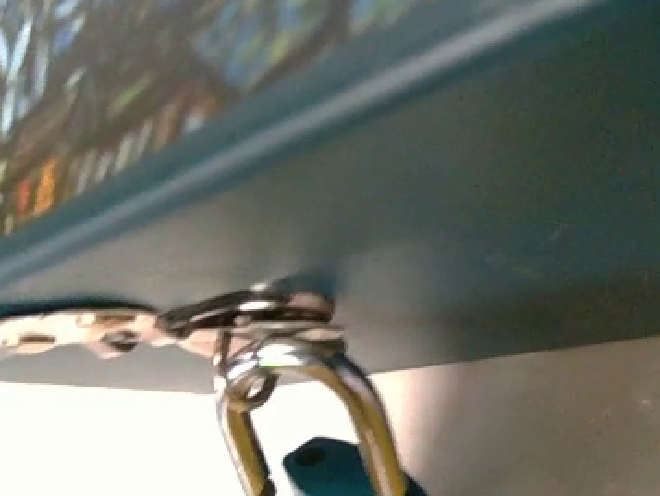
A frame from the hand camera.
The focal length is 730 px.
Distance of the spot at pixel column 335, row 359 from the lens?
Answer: 7.9cm.
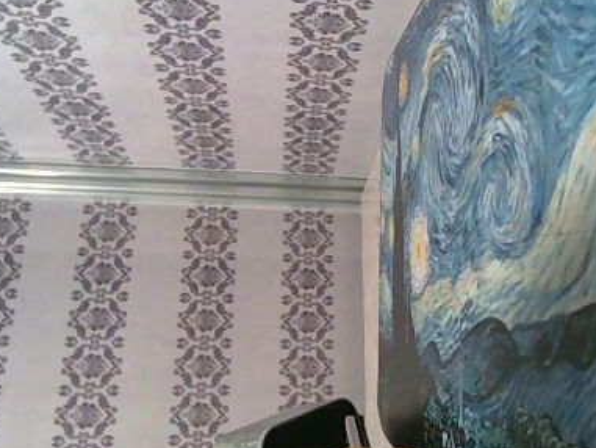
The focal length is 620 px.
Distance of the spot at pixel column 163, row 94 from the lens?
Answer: 70.1cm.
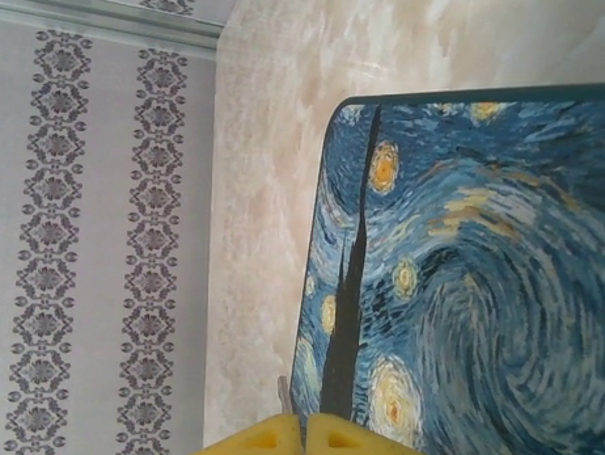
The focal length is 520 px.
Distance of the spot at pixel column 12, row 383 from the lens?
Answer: 64.0cm.
